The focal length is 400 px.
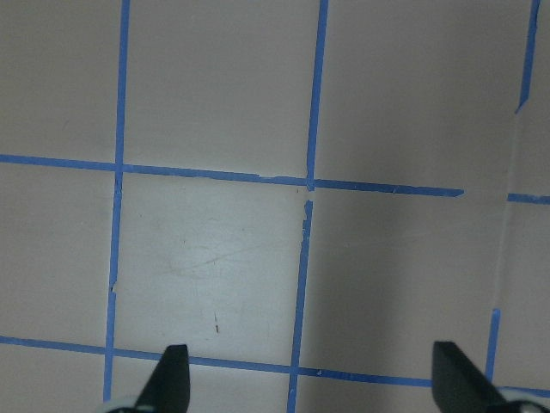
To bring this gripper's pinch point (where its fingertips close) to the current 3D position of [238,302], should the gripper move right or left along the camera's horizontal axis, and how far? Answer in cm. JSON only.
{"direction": "left", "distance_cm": 6.2}

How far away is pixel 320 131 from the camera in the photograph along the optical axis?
0.47 metres

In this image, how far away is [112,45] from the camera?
47.7cm

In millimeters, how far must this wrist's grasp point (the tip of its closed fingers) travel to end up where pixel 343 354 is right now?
365

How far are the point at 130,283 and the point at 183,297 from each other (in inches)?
2.74

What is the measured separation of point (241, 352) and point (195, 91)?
327mm

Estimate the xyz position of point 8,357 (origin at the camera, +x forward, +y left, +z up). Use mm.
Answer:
(516, 354, -198)

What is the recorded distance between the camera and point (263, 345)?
1.638ft

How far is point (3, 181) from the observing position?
497 millimetres

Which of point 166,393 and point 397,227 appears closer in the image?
point 166,393

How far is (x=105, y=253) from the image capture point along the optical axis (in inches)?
19.64

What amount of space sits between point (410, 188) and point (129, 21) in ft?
1.28

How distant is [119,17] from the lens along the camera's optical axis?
475mm

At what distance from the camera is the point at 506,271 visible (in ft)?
1.57

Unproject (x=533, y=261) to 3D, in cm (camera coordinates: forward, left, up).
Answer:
(47.6, -30.6, -6.8)

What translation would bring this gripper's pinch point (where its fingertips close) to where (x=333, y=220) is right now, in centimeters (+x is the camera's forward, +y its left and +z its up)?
(32.2, -5.5, 4.0)

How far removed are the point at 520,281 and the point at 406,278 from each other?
136 millimetres

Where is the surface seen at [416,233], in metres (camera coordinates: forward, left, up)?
(0.480, -0.166, -0.034)

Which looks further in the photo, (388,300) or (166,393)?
(388,300)

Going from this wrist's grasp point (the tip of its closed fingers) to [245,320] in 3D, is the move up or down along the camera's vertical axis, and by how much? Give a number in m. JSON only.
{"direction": "down", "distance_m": 0.085}

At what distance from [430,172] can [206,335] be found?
1.117 ft

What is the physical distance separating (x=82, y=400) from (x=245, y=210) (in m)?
0.33

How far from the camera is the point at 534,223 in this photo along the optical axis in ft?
1.55

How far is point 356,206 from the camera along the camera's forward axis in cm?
48.0
